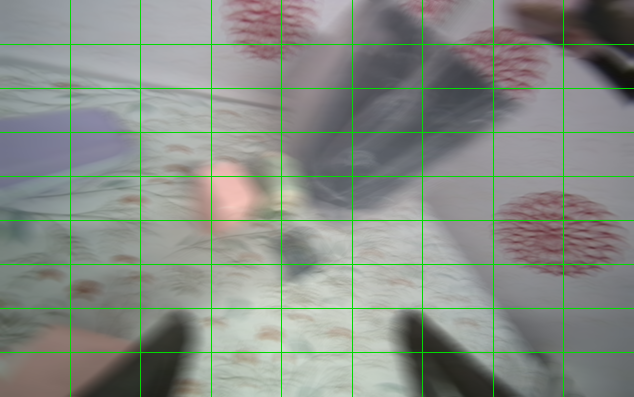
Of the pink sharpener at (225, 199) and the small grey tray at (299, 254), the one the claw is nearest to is the pink sharpener.
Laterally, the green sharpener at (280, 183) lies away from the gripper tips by 1in left.
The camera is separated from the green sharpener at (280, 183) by 12in.
